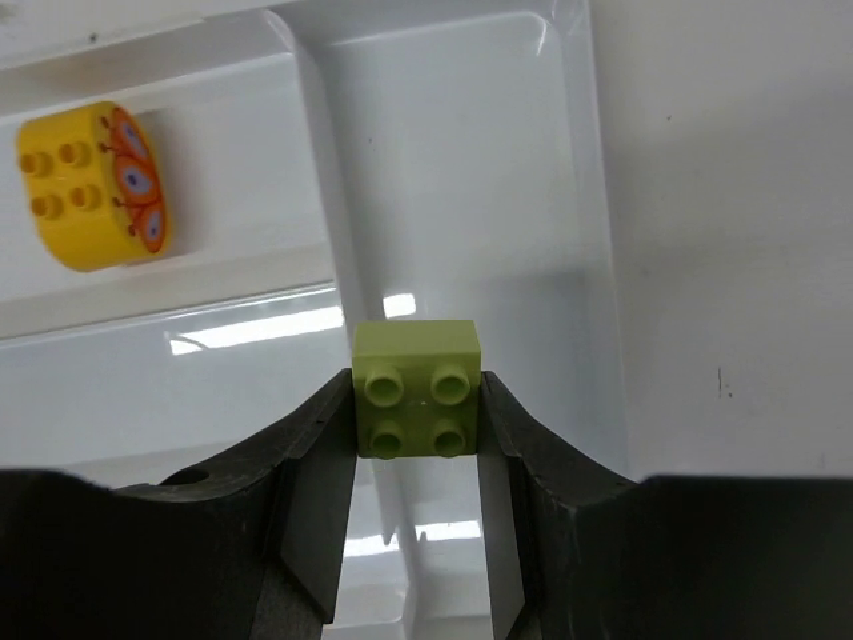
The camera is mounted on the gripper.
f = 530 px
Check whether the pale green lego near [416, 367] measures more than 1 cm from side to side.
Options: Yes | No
Yes
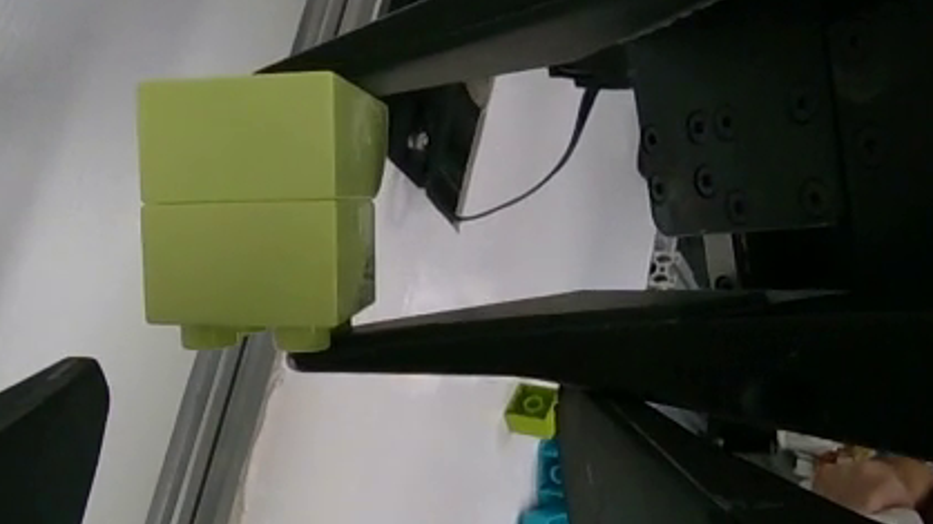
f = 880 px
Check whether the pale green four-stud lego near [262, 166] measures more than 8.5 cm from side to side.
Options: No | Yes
No
